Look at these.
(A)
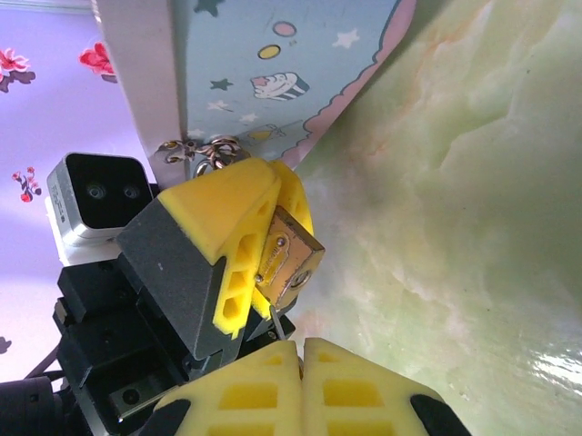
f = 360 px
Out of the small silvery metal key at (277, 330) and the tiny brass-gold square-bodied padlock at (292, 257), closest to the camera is the tiny brass-gold square-bodied padlock.
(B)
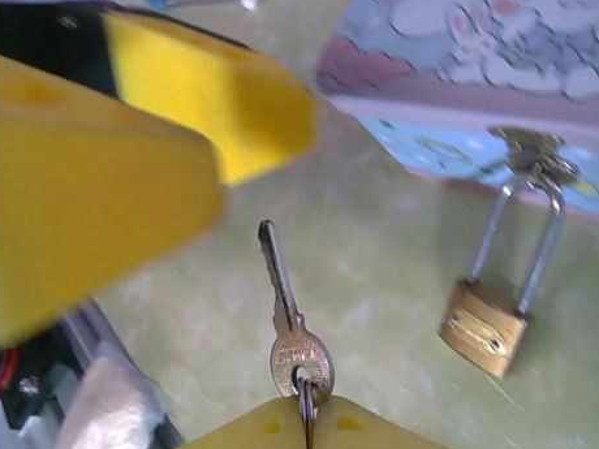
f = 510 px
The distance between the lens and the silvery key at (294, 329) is 3.8 in.
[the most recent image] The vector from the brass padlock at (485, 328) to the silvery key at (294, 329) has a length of 4.4 in.
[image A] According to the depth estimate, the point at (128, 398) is 4.9 in from the camera.
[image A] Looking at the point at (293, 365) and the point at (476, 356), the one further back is the point at (476, 356).
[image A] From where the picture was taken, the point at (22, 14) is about 27.7 in away.
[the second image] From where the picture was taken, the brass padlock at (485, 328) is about 7.2 in away.
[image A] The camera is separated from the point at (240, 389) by 2.8 in.
